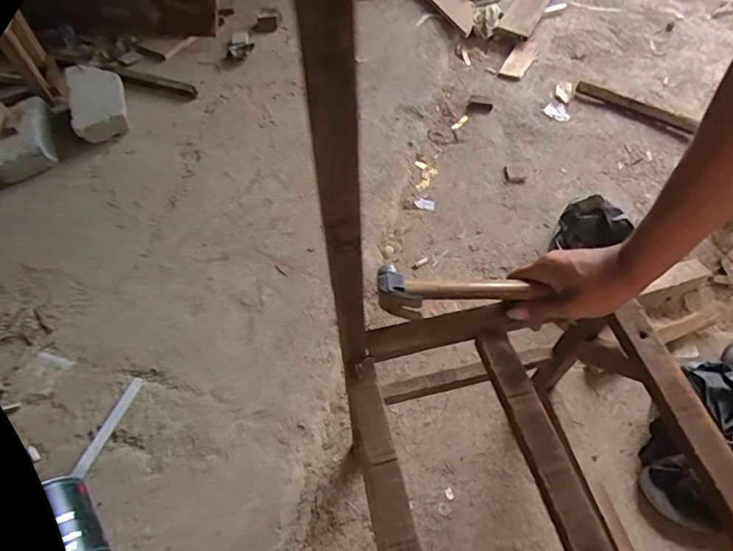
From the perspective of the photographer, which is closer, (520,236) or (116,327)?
(116,327)

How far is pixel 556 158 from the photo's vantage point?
1.147 meters

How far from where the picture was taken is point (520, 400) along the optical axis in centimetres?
45.1

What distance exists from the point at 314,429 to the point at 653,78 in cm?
131.0

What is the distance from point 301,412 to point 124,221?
590 millimetres

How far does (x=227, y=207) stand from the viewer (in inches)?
40.15

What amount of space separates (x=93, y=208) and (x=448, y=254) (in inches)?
30.59

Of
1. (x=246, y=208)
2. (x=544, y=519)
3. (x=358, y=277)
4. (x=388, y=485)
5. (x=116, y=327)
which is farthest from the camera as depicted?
(x=246, y=208)

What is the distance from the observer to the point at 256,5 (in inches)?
58.15

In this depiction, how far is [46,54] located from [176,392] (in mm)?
1087

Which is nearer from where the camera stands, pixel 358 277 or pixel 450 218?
pixel 358 277

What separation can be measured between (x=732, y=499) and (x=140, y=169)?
1.162 m

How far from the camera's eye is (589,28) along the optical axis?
4.789ft

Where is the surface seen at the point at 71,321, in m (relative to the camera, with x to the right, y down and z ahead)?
(-0.553, 0.086, 0.895)

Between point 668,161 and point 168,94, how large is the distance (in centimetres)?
126.1

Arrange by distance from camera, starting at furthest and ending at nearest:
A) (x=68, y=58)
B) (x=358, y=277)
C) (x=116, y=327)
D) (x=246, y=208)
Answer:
(x=68, y=58)
(x=246, y=208)
(x=116, y=327)
(x=358, y=277)

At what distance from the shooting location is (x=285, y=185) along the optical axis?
1.043 metres

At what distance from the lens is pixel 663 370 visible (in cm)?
46.2

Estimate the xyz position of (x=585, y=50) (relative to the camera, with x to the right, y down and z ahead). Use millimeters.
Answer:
(643, -660, 1403)

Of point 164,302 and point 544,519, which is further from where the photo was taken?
point 164,302

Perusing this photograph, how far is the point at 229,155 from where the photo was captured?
1.114 m

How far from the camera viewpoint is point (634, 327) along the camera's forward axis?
1.594ft

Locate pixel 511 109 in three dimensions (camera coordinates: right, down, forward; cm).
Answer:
(38.3, -44.0, 126.7)
